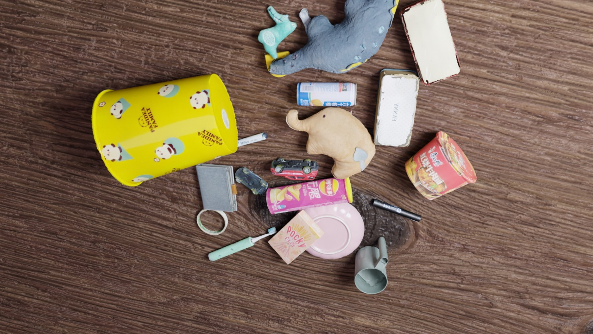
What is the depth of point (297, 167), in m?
1.04
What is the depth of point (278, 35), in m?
0.92
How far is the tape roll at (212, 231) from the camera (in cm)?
118.5
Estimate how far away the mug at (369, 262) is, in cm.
112.4
